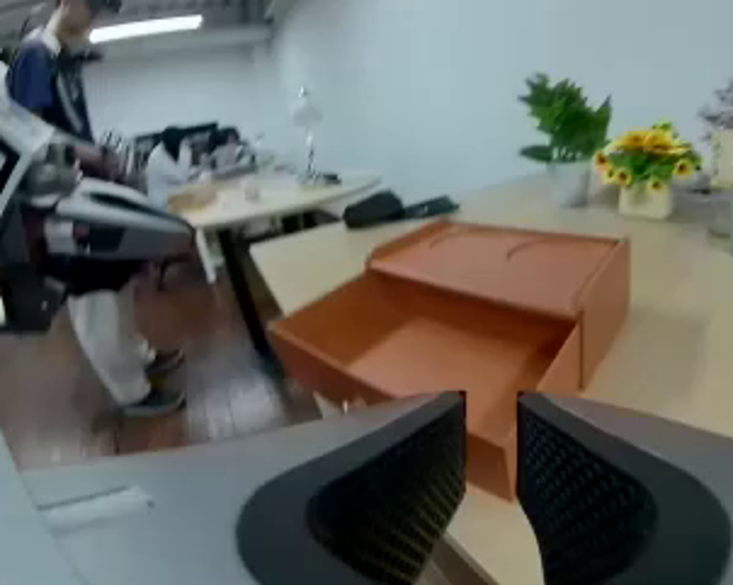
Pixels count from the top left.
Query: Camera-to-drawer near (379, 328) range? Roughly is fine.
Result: around 43 cm
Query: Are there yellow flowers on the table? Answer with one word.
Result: Yes
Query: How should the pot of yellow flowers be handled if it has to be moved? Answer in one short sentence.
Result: Grip it gently by the pot and keep it upright so the flowers aren't crushed.
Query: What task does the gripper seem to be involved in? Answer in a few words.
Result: Opening or closing a drawer
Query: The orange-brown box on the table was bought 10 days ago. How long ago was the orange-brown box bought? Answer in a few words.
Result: 10 days ago
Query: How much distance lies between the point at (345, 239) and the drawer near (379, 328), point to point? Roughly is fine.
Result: around 37 cm
